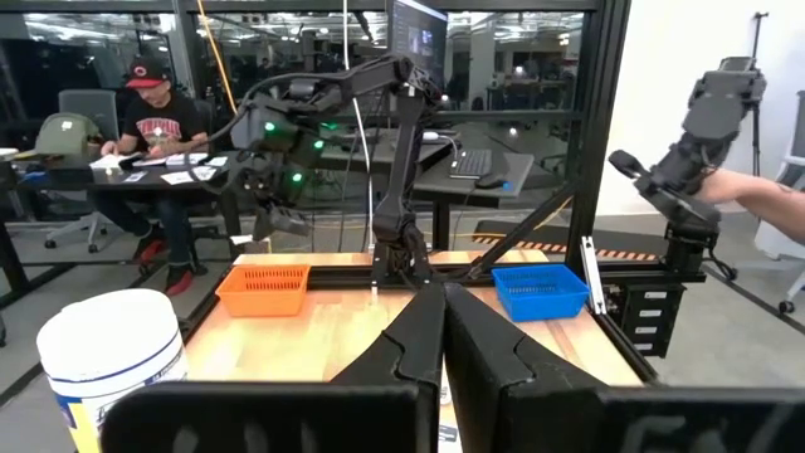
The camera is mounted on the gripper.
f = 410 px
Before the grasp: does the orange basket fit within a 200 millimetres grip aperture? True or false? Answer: True.
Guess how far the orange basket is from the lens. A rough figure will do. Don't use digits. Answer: Seven hundred thirty-three millimetres.
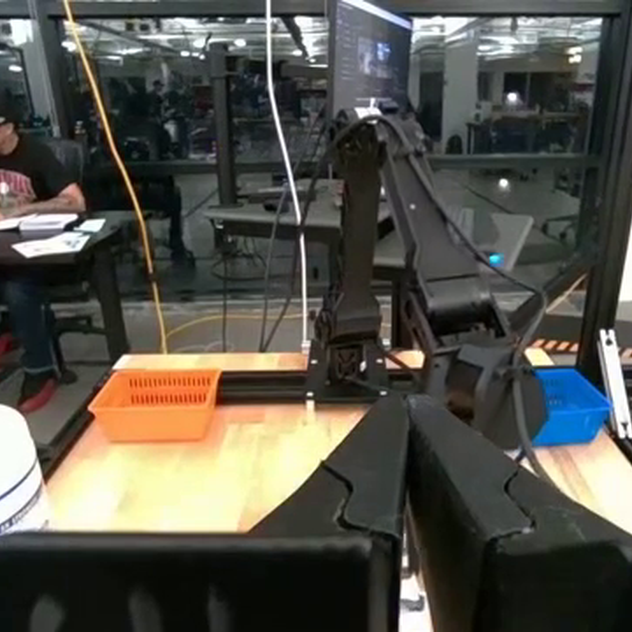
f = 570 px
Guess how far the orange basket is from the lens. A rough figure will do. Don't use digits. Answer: Seven hundred twenty-nine millimetres.
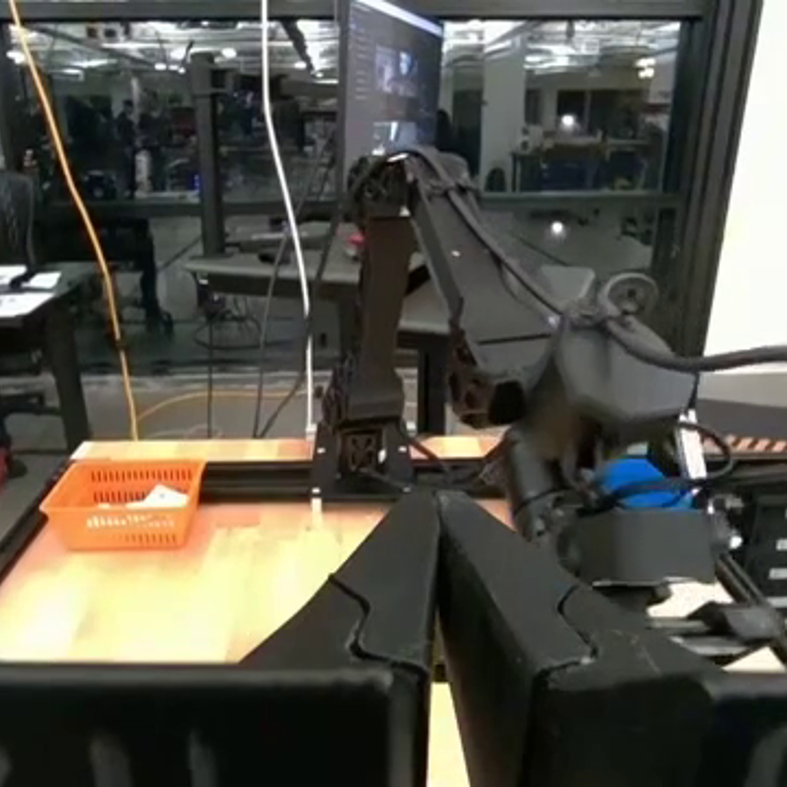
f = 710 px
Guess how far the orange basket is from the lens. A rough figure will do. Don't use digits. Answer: Seven hundred thirty-three millimetres.
